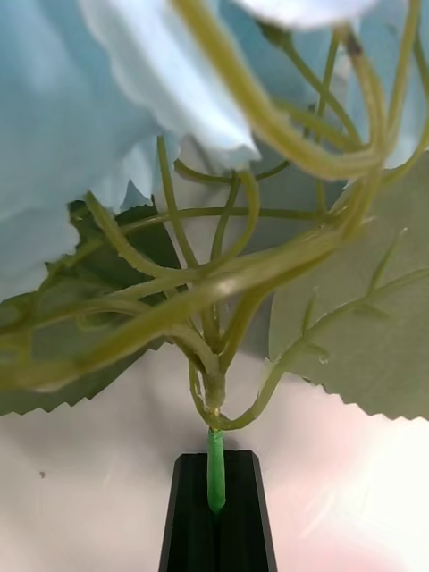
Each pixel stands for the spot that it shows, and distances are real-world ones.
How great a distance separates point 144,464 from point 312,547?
0.179 ft

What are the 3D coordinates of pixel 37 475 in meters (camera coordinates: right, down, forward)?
(-0.049, 0.054, 0.099)

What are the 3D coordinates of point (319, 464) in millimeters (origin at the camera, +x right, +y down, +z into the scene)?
(30, 49, 96)

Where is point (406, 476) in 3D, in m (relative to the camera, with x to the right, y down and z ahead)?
(0.054, 0.053, 0.096)

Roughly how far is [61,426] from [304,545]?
0.255ft

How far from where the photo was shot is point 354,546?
3.96 inches

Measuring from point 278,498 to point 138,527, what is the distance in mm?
41

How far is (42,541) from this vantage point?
3.99 inches

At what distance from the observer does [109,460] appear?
9.8cm

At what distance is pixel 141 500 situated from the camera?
0.326ft

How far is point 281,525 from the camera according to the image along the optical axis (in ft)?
0.328

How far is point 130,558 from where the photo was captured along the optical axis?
0.334 feet

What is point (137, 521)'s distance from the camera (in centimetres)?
10.0

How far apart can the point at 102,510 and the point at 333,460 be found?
0.067m

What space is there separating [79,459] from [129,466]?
0.047 ft

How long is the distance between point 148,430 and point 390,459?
0.066m

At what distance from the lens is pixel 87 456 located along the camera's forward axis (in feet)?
0.321

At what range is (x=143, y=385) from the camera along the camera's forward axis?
3.78 inches
